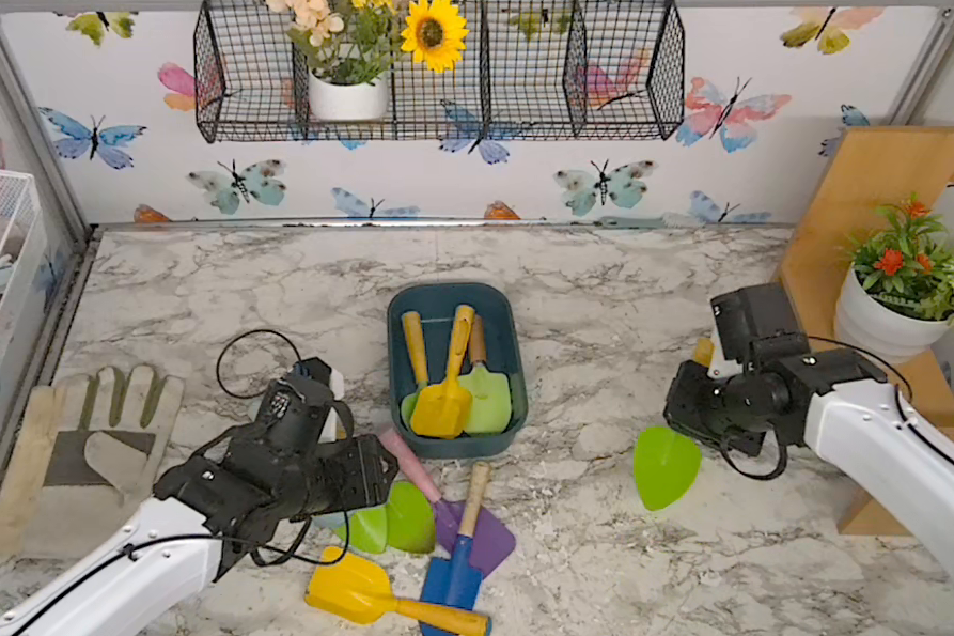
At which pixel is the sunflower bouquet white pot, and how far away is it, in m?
(348, 25), 0.879 m
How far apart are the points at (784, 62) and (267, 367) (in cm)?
78.2
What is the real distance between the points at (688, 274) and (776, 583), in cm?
45.5
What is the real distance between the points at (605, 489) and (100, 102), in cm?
83.7
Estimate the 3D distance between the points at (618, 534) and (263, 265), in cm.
62.4
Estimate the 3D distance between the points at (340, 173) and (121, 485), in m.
0.54
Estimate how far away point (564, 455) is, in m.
0.99
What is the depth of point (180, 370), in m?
1.08
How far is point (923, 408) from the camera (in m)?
0.94
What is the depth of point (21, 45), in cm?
103.3
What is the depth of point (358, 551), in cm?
91.1
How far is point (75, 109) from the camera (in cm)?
110.8
